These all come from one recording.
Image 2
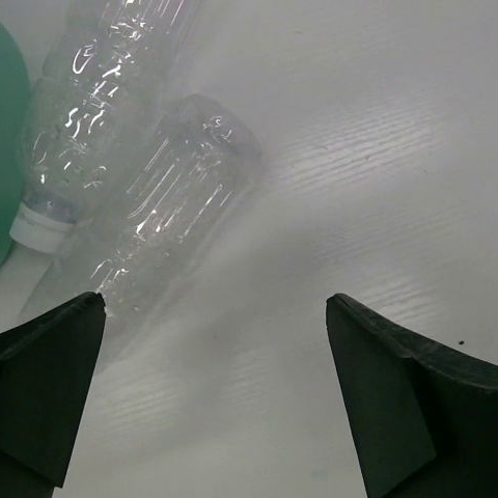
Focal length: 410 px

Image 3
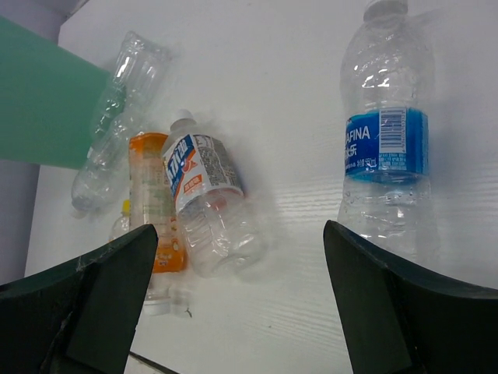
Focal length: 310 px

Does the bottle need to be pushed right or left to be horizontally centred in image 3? left
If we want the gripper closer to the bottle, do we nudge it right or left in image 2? left
